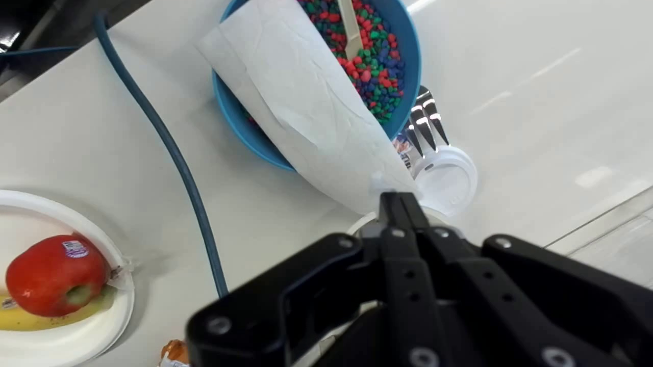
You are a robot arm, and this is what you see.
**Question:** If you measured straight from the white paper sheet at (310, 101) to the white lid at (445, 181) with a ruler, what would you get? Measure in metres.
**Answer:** 0.191 meters

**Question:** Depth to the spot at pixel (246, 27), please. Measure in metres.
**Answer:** 0.288 meters

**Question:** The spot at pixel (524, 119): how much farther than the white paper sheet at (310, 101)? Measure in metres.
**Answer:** 0.114 meters

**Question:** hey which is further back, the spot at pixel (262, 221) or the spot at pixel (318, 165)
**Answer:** The spot at pixel (262, 221)

